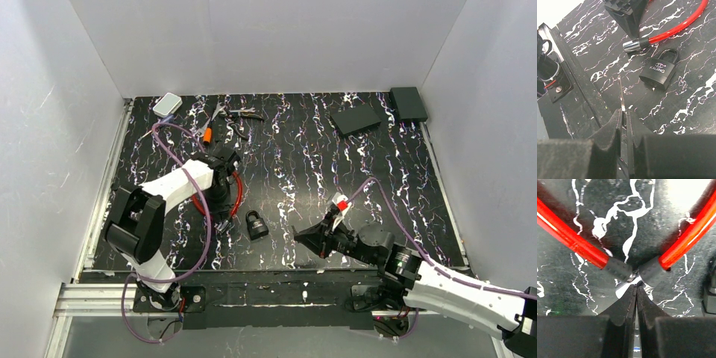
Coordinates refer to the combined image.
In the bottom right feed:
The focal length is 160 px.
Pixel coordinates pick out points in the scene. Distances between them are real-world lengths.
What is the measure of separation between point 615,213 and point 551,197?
0.153ft

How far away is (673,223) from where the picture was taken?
0.414 feet

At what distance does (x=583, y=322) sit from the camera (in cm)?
3.4

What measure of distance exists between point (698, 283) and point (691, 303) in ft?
0.13

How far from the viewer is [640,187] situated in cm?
11.0

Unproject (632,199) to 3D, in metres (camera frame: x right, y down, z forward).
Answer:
(0.004, -0.050, 0.116)

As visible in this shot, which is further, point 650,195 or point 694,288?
point 694,288

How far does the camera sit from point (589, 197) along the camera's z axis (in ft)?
0.39

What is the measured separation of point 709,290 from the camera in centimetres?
15.9

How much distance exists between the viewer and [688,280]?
174mm

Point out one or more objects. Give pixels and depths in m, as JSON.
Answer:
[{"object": "worktop", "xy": [692, 190], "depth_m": 0.108}]

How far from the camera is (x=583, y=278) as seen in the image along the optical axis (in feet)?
0.60

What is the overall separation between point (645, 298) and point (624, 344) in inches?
2.16

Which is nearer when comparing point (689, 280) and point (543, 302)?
point (689, 280)

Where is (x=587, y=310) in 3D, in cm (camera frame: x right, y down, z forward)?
(-5.5, 5.9, 23.4)

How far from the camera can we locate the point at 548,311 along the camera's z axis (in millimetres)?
245

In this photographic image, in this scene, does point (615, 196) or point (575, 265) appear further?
point (575, 265)

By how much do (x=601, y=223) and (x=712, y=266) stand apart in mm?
114
